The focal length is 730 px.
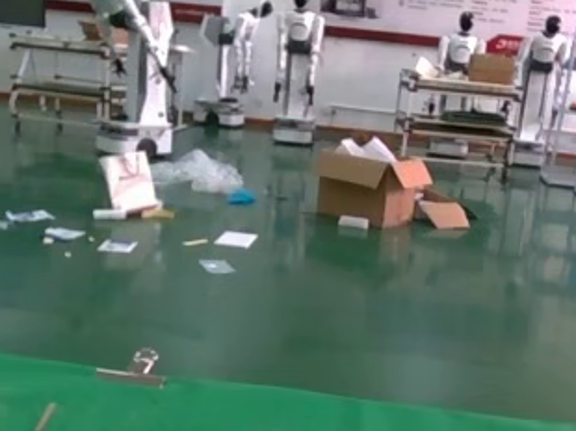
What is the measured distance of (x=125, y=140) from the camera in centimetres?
559.1

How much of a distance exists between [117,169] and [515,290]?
2186mm

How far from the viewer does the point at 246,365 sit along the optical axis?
8.290ft

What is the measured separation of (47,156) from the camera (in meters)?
5.579

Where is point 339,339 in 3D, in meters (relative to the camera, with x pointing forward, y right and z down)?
(2.837, 0.202, 0.487)

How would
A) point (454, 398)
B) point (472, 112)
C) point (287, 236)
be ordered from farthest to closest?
point (472, 112) → point (287, 236) → point (454, 398)

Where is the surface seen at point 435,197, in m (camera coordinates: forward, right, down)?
(4.942, 1.011, -0.118)

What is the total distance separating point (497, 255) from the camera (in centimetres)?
423.8

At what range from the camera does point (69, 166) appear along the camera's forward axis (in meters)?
5.373

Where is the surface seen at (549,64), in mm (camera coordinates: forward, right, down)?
(6343, 2297, -1331)

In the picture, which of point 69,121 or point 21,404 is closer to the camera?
point 21,404

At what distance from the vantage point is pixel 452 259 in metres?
4.052

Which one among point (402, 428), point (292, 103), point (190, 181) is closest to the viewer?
point (402, 428)

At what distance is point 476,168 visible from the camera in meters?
6.977

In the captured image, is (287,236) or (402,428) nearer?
(402,428)

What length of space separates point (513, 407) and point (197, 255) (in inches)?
69.55

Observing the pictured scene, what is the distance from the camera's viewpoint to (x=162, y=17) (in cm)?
545.4

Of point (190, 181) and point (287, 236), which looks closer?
point (287, 236)

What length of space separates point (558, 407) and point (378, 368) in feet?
2.180

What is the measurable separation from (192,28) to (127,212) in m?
3.833

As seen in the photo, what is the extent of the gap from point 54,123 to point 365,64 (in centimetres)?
295.7

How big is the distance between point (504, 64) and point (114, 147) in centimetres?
332.3

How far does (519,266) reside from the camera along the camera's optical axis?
4.074m
